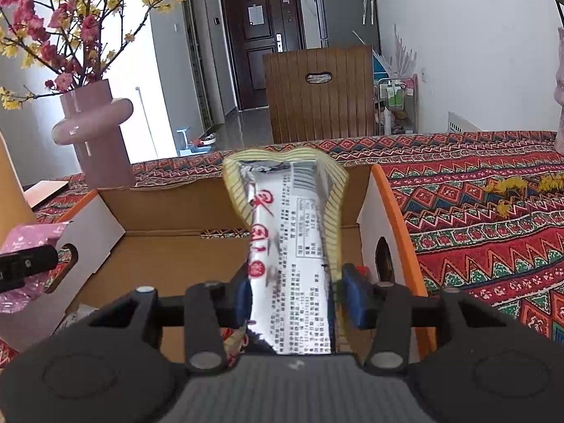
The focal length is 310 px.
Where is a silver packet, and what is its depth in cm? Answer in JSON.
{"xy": [291, 319], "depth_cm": 9.9}
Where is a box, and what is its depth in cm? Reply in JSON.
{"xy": [183, 236], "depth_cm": 32.8}
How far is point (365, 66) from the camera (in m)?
0.972
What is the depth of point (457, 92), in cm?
119.2
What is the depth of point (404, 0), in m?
1.615
